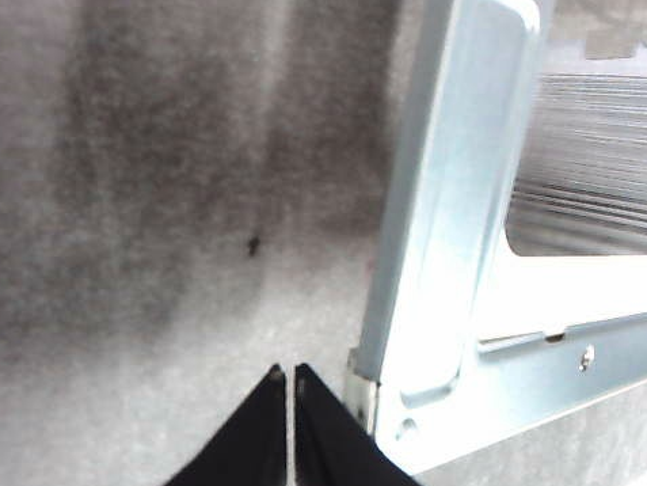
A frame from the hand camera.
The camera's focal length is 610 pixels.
Query: How far off is the grey counter @ (94, 181) from whoever took this picture in cm? Reply in plain English.
Result: Around 11.0 cm.
Query: camera to the point at (269, 306) distance pls
Answer in cm. Reply in plain English.
Result: It's roughly 14.8 cm from the lens.
Query: Depth ordering question: the point at (341, 390) in front of the point at (15, 92) relative to the camera?
Result: no
Query: What is the depth value of the oven door @ (459, 250) in cm? Reply in plain English.
Result: 10.7 cm or so.
Query: How much farther than the point at (113, 159) is the point at (351, 8) from the camera in cm? Reply in plain English.
Result: The point at (351, 8) sits 3.0 cm further back.
Query: What depth would a depth sensor at the camera report for the point at (262, 333) in cm? Reply in plain English.
Result: About 14.8 cm from the camera.
Query: What's the distance from my viewpoint to the point at (15, 216) in cm? Reply in plain English.
Result: The depth is 10.2 cm.
